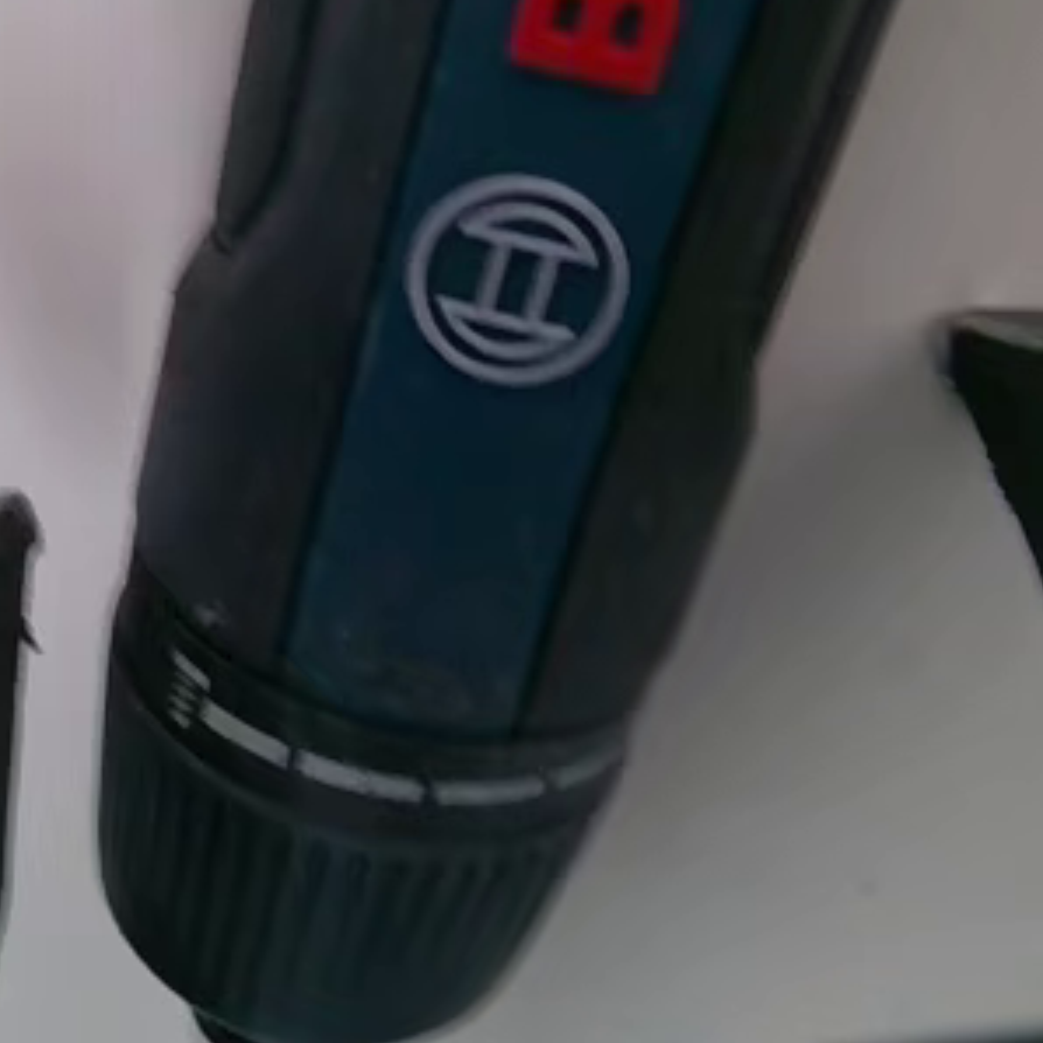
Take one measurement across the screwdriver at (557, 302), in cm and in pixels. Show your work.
Physical size ≈ 3.3 cm
Opposite edges: (217, 183), (749, 370)
Size in the image = √((749 - 217)² + (370 - 183)²) = 564 px
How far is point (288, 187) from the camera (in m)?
0.075
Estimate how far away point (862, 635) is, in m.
0.095
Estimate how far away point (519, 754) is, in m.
0.086
